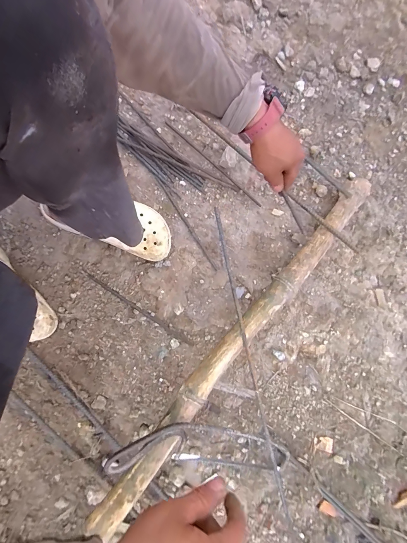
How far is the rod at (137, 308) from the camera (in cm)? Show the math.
Edge pixels: (82, 272), (193, 344)
Physical size ~ 31.6 cm
Size in pixels = sqrt((193 - 82)**2 + (344 - 272)**2) = 132 px
Focal length ~ 270 px
Depth = focal length * physical size / size in pixels = 270 * 31.6 / 132 = 64.6 cm
